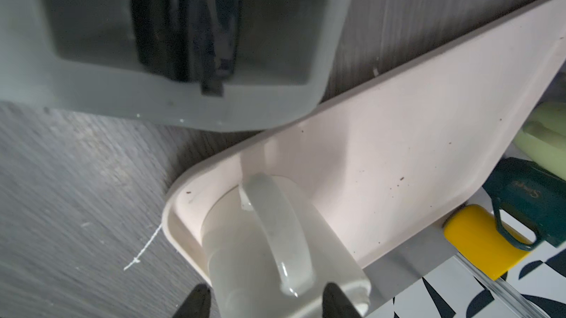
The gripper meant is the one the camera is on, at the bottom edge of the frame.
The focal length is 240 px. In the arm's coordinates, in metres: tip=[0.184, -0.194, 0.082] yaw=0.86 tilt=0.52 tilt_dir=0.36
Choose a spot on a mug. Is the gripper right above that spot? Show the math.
Mug: pixel (257, 283)
Where the gripper would land: (212, 185)
Gap right in the picture ≈ 0.003 m
Gap up in the picture ≈ -0.012 m
Picture right, in the arm's axes = (cos(yaw), sin(yaw)) = (cos(0.86), sin(0.86)) = (0.652, 0.758)
Picture up, in the arm's axes = (-sin(yaw), cos(yaw)) = (-0.758, 0.652)
Move = gap right * picture right + gap up * picture up = 0.003 * (0.652, 0.758) + (-0.012) * (-0.758, 0.652) = (0.011, -0.006) m
Target = tip + move = (0.184, -0.194) + (0.011, -0.006) = (0.195, -0.200) m
Distance to move = sqrt(0.011^2 + (-0.006)^2) = 0.013 m
Lined up (within 0.02 m)? 0.013 < 0.02, so yes
